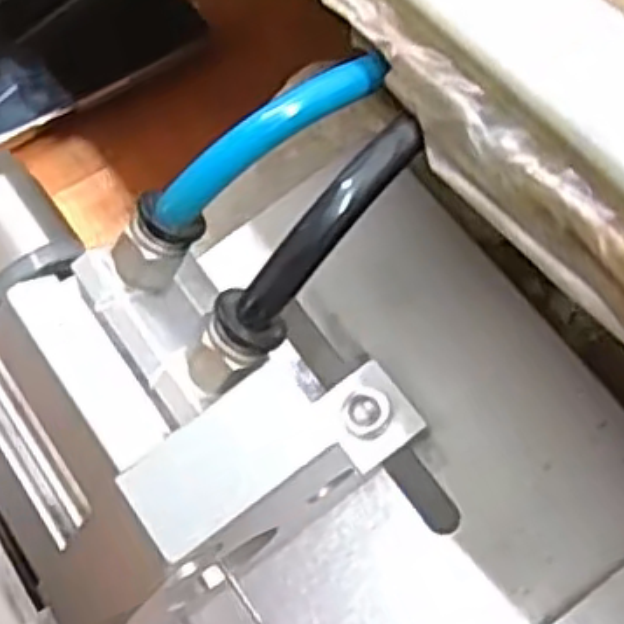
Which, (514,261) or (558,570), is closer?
(558,570)

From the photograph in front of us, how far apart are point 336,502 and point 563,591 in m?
0.053

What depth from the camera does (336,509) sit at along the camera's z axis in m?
0.243

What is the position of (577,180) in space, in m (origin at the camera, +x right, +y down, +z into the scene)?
(0.045, -0.023, 0.176)

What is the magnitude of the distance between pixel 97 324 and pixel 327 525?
0.078m

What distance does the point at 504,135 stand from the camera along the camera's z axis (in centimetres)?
18.3

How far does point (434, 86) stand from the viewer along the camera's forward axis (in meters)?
0.188

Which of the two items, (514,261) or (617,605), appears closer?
(617,605)

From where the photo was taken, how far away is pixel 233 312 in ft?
0.612

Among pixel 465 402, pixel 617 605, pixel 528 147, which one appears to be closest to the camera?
pixel 528 147

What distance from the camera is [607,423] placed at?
0.241 m

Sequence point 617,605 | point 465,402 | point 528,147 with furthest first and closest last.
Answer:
point 465,402 > point 617,605 > point 528,147

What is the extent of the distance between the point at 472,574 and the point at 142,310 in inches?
3.86

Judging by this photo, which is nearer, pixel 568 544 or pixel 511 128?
pixel 511 128

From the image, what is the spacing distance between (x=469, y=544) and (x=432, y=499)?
0.041 ft

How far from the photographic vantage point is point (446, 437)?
245mm

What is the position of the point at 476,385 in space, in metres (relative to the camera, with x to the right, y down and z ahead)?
(0.039, 0.017, 0.249)

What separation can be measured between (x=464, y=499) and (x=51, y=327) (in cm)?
10.5

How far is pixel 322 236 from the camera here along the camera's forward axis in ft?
0.605

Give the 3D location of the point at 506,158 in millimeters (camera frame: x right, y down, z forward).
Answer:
(35, -28, 181)

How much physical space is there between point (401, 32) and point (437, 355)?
0.295 ft

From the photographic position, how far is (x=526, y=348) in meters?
0.252

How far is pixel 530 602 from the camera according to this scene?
0.763ft
